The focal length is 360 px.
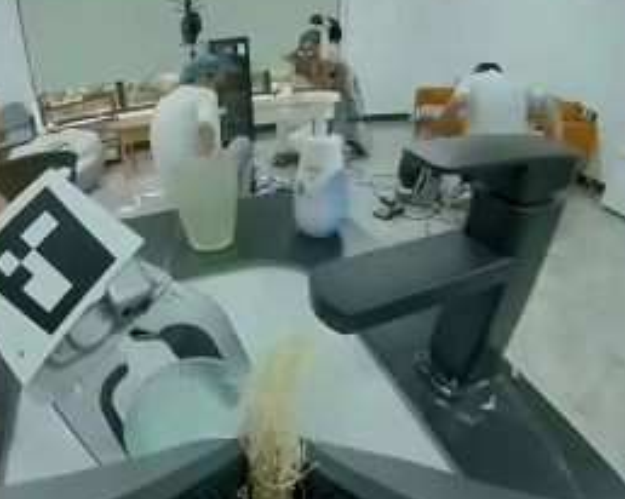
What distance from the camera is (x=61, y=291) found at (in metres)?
0.146

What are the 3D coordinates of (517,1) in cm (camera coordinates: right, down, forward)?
(191.4, -227.2, 282.7)

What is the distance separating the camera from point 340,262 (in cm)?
19.1

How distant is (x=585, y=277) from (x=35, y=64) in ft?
15.754

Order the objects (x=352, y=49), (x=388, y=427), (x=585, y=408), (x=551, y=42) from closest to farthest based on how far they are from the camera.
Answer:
(x=388, y=427) → (x=585, y=408) → (x=551, y=42) → (x=352, y=49)

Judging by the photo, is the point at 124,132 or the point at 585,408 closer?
the point at 585,408

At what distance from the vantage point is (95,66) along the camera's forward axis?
10.395ft

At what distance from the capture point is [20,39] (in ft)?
8.898

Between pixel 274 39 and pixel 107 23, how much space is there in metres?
1.768

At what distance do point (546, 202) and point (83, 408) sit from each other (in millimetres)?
276

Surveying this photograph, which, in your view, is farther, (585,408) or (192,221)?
(585,408)

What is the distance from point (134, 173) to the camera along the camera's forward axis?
296.3 cm

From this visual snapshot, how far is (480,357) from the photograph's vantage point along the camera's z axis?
0.237m

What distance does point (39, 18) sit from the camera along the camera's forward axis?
8.955 ft

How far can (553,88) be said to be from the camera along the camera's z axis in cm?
279.0

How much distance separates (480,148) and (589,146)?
3.353 metres

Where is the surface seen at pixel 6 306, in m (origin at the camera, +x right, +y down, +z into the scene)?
(-0.132, 0.024, 0.127)

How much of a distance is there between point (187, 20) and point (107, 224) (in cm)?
363.4

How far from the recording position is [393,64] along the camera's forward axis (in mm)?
4120

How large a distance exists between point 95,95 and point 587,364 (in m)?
4.324

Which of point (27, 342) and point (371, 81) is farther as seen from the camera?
point (371, 81)

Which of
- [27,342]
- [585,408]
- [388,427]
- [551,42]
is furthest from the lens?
[551,42]

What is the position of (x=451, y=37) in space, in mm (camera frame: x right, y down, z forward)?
(1547, -2306, 3628)
